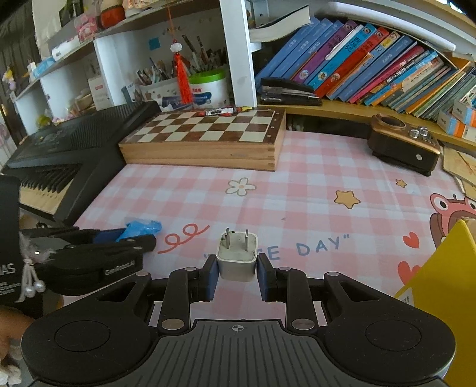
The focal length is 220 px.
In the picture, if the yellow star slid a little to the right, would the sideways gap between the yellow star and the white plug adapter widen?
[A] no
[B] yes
B
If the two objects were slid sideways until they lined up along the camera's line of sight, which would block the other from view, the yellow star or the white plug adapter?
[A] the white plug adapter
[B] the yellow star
A
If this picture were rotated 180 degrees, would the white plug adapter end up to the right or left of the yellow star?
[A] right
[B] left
A
